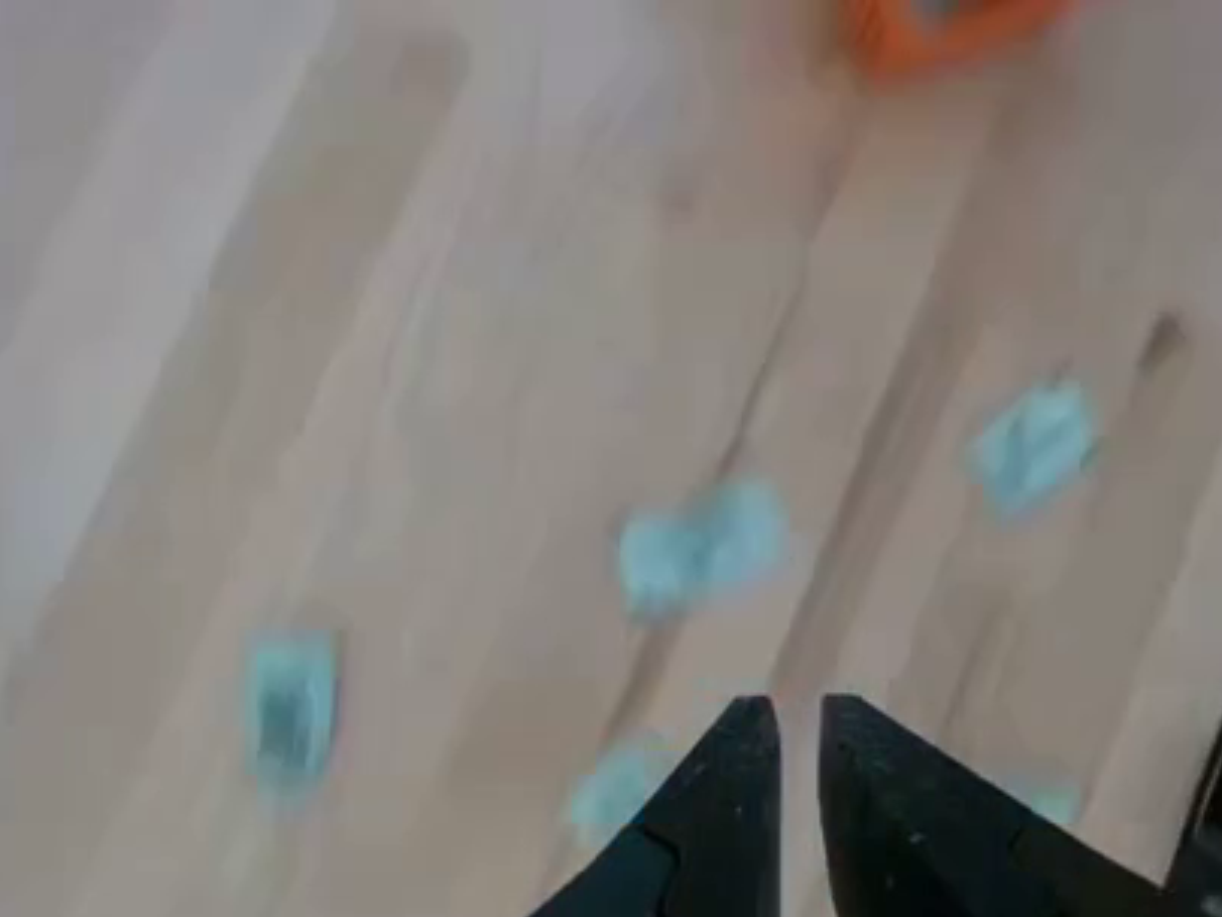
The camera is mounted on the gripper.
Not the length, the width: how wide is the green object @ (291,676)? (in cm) Around 2.9 cm
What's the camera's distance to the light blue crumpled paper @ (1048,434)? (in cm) Around 38.8 cm
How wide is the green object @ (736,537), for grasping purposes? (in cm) Around 3.2 cm
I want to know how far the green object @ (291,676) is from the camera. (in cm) Around 33.3 cm
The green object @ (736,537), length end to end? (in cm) Around 6.6 cm
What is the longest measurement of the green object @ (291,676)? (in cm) Around 5.5 cm
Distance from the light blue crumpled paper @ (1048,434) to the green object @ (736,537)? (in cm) Around 13.4 cm
